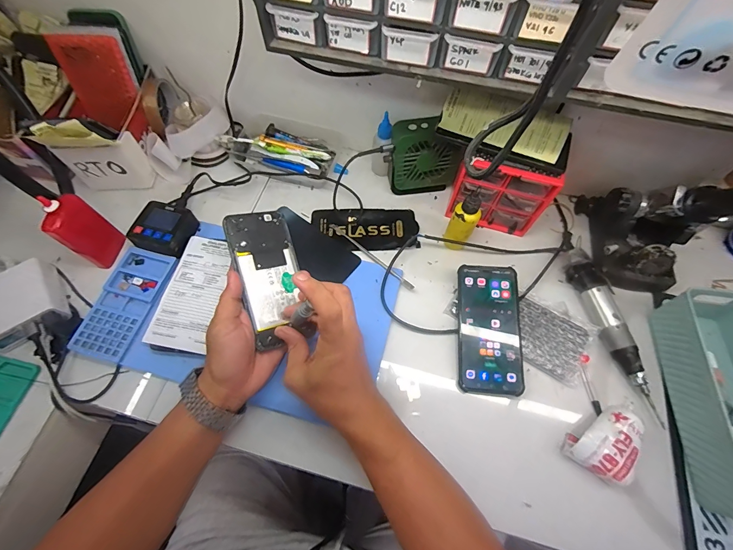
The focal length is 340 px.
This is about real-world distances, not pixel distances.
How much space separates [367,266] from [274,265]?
0.14 m

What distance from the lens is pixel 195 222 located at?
1.636 feet

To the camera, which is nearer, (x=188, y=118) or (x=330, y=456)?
(x=330, y=456)

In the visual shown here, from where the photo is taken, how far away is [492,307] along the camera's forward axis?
0.45 meters

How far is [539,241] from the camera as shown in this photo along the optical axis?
0.52 meters

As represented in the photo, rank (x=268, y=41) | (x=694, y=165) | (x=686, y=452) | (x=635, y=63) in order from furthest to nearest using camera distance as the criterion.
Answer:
(x=694, y=165) → (x=686, y=452) → (x=268, y=41) → (x=635, y=63)

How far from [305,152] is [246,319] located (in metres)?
0.30

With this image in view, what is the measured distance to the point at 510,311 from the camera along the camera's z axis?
1.462 ft

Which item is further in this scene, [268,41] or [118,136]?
[118,136]

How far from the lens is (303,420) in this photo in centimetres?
40.7

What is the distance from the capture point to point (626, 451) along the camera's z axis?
0.37 metres

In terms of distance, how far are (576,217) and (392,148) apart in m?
0.31

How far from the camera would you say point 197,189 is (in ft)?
1.78

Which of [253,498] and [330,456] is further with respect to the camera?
[253,498]

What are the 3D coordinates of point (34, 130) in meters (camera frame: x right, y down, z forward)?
(-0.390, -0.170, 0.401)

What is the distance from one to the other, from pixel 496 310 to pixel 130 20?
2.389 feet

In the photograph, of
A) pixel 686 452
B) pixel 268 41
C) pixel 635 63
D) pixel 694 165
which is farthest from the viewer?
pixel 694 165

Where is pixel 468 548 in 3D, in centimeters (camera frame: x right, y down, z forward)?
(9.1, 24.4, 30.9)

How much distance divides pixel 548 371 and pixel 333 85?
1.622 ft

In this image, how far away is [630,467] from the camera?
36.5cm

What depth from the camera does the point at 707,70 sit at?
0.11 m

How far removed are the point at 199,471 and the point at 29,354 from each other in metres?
0.29

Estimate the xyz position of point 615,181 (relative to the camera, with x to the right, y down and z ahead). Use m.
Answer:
(0.370, -0.139, 0.511)
